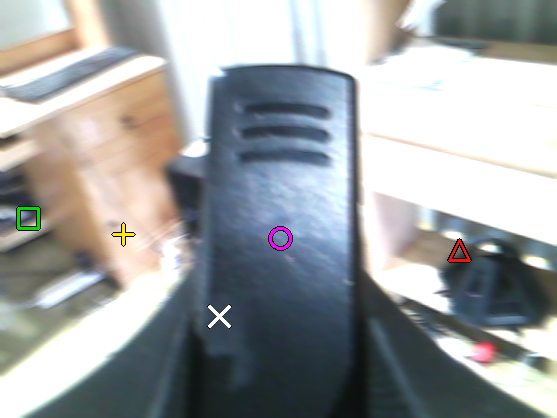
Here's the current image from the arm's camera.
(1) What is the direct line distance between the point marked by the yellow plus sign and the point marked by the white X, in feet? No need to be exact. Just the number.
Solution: 6
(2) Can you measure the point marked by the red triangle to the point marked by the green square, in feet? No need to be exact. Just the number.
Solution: 5
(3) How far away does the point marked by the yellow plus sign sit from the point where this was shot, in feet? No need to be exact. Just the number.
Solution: 6
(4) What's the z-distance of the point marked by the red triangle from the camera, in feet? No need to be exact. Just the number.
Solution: 5
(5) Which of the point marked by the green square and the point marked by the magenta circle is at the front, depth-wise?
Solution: point marked by the magenta circle
